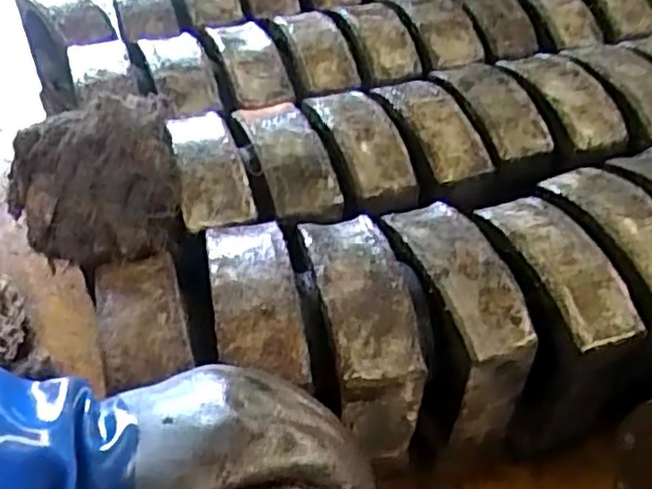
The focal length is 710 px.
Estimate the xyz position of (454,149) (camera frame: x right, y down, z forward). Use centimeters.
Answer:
(11.2, -8.3, 62.4)

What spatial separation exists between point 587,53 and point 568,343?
0.354m

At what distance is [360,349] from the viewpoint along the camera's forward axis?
1.609 feet

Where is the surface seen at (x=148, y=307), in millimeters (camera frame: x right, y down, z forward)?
(-125, 44, 502)

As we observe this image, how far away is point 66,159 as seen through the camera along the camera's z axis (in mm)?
552

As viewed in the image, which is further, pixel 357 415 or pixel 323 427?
pixel 357 415

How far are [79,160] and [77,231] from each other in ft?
0.189

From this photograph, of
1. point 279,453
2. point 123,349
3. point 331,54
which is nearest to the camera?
point 279,453

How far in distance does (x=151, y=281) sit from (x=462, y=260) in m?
0.230

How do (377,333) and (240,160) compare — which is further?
(240,160)

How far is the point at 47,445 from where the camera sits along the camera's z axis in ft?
1.016

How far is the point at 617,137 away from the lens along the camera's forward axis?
649mm

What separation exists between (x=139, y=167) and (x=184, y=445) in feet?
0.907

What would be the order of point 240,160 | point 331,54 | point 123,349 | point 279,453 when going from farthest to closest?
point 331,54 → point 240,160 → point 123,349 → point 279,453

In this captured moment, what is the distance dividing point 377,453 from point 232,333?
0.171 m

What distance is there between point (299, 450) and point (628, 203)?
358 millimetres

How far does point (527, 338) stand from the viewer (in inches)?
19.96

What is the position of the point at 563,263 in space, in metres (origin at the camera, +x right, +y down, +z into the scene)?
(0.175, 0.014, 0.526)

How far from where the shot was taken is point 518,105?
0.652 metres

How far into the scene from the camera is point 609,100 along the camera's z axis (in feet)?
2.171

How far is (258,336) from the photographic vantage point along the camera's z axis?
491mm

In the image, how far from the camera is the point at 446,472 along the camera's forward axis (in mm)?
615
